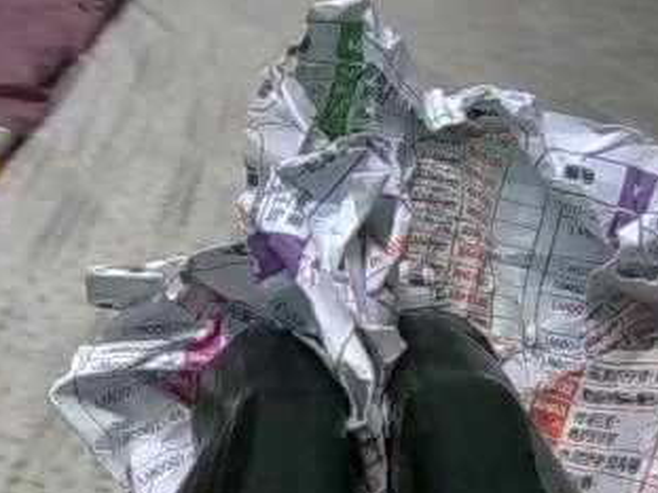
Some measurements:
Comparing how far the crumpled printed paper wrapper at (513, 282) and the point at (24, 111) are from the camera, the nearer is the crumpled printed paper wrapper at (513, 282).
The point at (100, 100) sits 31 inches from the camera.
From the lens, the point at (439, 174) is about 5 inches away.
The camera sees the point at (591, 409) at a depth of 5 inches.
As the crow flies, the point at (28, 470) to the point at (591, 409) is 17 inches.
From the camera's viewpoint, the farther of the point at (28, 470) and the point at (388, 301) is the point at (28, 470).
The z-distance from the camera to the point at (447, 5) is 39 inches.
